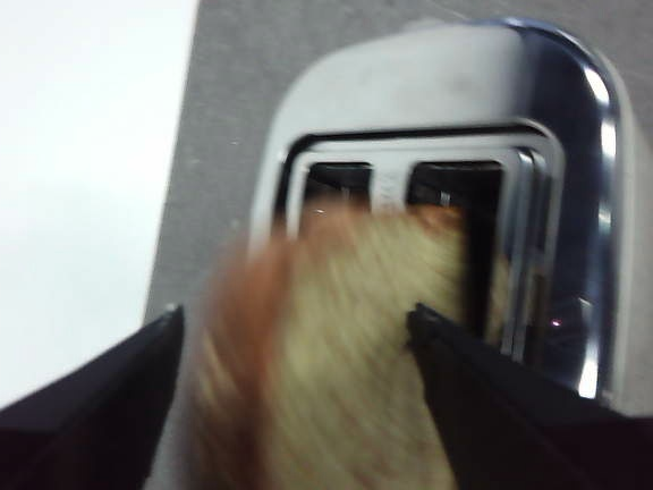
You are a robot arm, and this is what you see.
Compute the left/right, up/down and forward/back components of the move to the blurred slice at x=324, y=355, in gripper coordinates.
Right 0.008 metres, down 0.023 metres and forward 0.018 metres

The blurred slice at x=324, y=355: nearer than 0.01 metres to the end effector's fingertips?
No

